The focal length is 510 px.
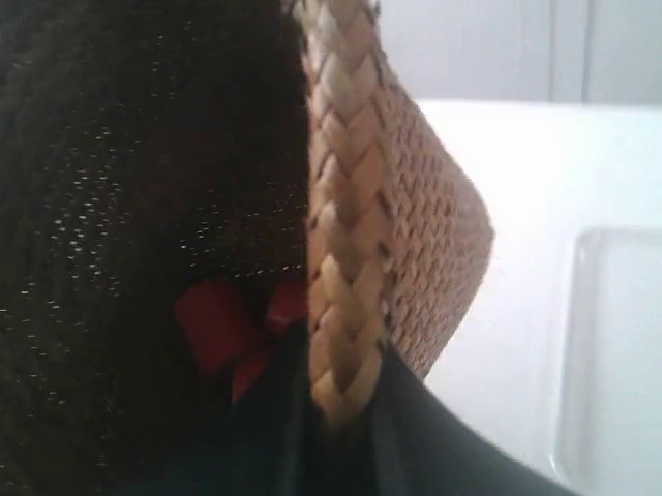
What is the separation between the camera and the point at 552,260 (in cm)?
50.8

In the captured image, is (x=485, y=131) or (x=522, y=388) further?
(x=485, y=131)

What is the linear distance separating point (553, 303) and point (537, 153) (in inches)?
9.16

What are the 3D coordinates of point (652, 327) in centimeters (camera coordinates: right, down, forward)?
(27.2, 8.5, 43.4)

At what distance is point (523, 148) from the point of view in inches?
25.41

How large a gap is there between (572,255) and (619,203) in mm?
94

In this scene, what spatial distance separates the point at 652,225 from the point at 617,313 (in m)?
0.121

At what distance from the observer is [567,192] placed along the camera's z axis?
1.880ft

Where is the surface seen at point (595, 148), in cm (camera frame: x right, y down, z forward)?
(31.8, -9.3, 61.5)

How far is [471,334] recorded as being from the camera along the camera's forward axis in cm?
47.1

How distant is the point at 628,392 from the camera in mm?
397

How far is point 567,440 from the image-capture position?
0.379 m

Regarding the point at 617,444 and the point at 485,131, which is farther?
the point at 485,131

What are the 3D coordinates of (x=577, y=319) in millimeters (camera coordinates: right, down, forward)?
(220, 83, 455)

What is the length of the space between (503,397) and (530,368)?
3.7cm

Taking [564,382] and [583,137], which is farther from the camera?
[583,137]

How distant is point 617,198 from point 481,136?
0.191 m

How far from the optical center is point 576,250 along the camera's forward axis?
0.510 m

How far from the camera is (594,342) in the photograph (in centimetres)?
43.6

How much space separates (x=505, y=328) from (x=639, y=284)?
12.8 cm

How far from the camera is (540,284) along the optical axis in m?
0.491
